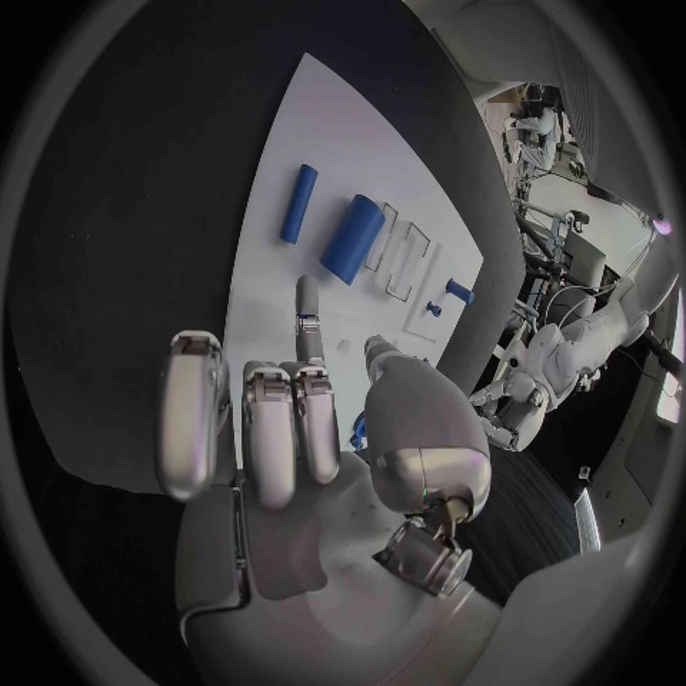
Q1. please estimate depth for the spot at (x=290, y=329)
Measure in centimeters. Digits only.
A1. 19

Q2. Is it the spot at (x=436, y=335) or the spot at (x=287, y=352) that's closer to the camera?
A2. spot at (x=287, y=352)

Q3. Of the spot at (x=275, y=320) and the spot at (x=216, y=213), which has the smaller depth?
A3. spot at (x=216, y=213)

